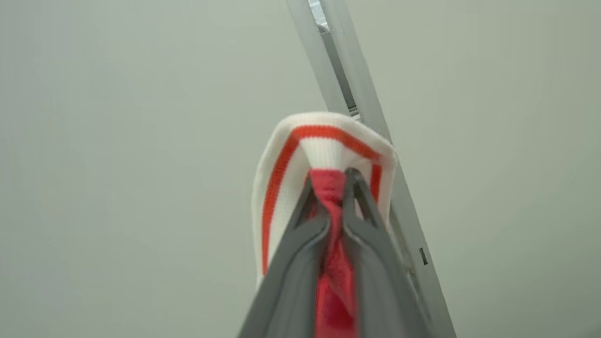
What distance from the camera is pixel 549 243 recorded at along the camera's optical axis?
59.1cm

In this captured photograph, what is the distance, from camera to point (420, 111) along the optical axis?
53.2cm

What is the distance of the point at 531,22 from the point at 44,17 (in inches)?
29.83

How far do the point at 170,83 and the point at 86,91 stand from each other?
0.117m

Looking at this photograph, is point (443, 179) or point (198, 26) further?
point (443, 179)

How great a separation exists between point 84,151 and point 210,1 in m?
0.285

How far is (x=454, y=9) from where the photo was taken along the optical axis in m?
0.510

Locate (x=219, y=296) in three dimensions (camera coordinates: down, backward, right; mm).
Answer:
(204, -544, -128)

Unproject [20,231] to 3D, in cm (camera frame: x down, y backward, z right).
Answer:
(9.2, -50.2, -41.1)

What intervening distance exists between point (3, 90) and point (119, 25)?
0.186 metres

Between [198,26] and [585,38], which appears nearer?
[198,26]

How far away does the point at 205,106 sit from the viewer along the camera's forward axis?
1.651ft

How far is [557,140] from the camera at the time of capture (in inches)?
22.04

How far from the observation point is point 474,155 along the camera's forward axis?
1.808ft

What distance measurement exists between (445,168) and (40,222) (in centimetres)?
63.8

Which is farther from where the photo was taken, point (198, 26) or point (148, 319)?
point (148, 319)

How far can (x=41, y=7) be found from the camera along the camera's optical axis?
1.532 ft

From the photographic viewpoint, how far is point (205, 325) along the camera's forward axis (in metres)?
0.549

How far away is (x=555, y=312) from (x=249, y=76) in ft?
2.416

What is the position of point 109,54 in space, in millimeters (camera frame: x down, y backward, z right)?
(-164, -482, -272)

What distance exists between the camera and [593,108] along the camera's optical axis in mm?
556
